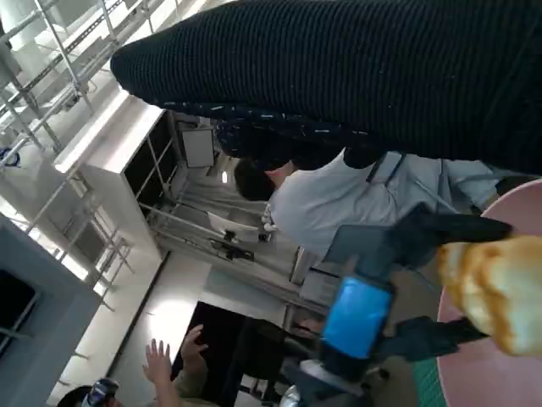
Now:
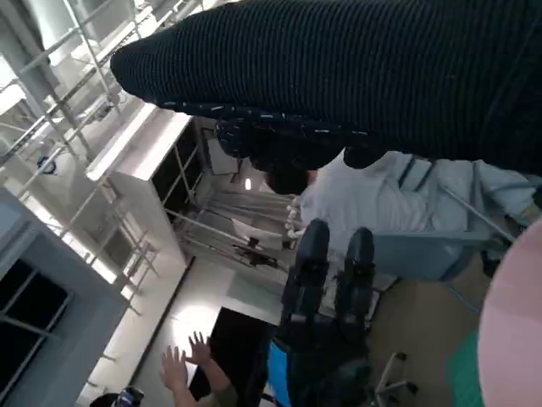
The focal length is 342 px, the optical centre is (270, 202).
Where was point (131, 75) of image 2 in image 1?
on the gripper
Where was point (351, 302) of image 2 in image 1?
moved
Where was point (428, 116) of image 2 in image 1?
on the gripper
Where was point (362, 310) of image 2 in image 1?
moved
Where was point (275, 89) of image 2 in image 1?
on the gripper
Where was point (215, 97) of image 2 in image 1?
on the gripper
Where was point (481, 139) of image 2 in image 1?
on the gripper
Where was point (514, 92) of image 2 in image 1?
on the gripper
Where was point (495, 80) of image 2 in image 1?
on the gripper
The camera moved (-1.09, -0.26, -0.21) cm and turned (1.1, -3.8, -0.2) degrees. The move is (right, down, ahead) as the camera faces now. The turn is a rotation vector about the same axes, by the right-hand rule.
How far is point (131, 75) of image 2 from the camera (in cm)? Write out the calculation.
In image 1: it moves with the camera, so can't triangulate
Estimated depth ~ 8.2 cm
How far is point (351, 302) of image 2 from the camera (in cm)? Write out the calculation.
In image 1: it moved, so can't triangulate
Estimated depth ~ 23.8 cm
